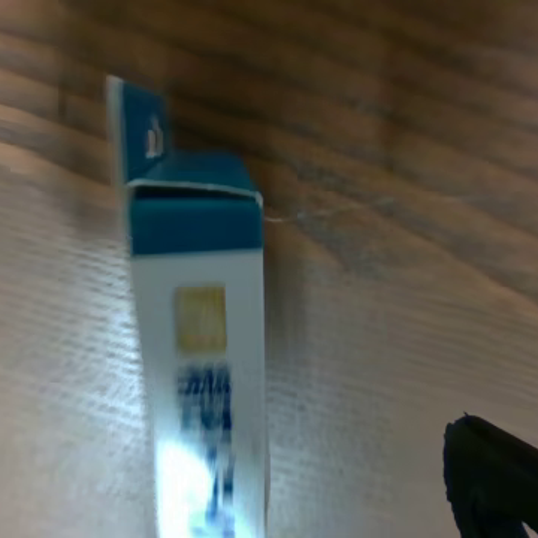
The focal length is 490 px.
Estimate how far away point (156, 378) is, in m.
0.08
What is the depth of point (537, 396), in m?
0.16
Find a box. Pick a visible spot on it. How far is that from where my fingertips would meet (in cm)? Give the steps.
Where the fingertips would meet: at (201, 441), depth ≈ 9.5 cm
Box: at (190, 193), depth ≈ 6.9 cm
Ahead = object depth - fingertip depth = 6.9 - 9.5 = -2.6 cm
Right of the fingertips ≈ -0.1 cm
Down from the fingertips ≈ -4.5 cm
Straight-line distance = sqrt(ahead^2 + right^2 + down^2) = sqrt((-2.6)^2 + (-0.1)^2 + (-4.5)^2) = 5.2 cm
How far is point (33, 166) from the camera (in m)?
0.15
